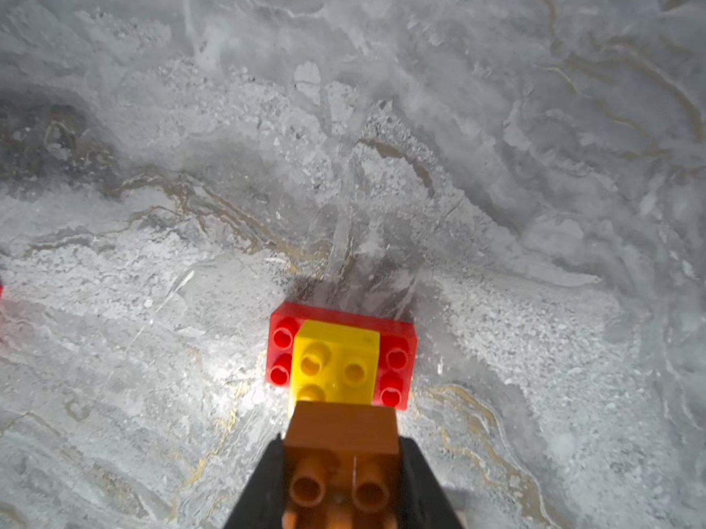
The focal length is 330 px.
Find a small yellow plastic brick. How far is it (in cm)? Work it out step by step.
Location: (334, 351)
Endpoints: (291, 366), (376, 373)
Apparent span = sqrt((376 - 291)^2 + (373 - 366)^2) = 85 px
Real span ≈ 3.2 cm
Depth = focal length * real span / apparent span = 330 * 3.2 / 85 = 12.4 cm
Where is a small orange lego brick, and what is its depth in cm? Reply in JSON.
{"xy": [341, 442], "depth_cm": 8.5}
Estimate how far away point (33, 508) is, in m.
0.200
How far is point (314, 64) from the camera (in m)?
0.145
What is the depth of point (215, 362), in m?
0.171
